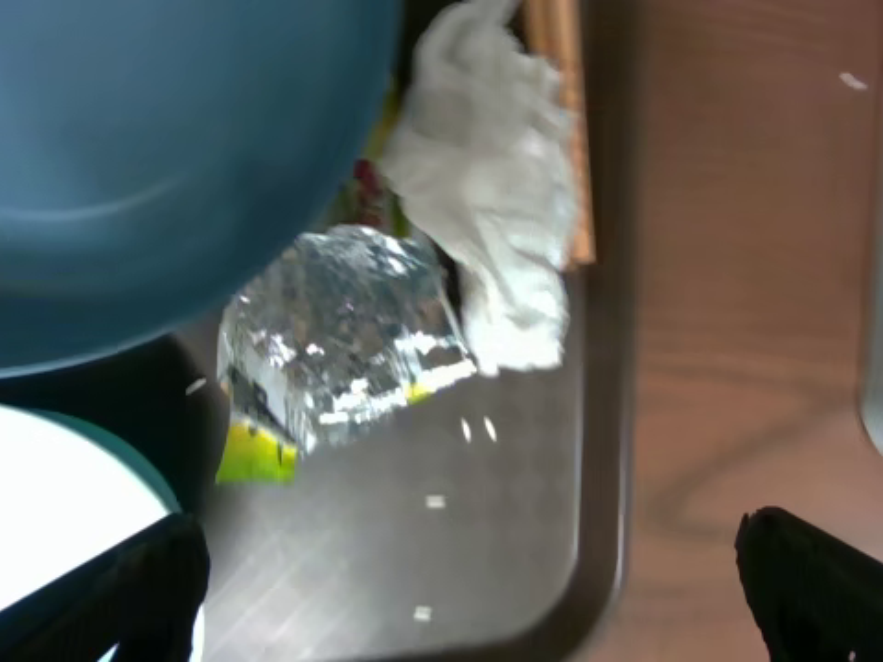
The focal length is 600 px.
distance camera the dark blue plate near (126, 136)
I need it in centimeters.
The camera is 18.0 cm from the dark blue plate.
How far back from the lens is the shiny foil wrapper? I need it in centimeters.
About 18.7 cm.
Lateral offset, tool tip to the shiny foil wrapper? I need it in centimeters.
For the shiny foil wrapper: 4.1 cm to the left.
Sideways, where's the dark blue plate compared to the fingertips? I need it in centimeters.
10.6 cm to the left or so.
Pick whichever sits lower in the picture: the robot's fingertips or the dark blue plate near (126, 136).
In the picture, the robot's fingertips appear lower than the dark blue plate near (126, 136).
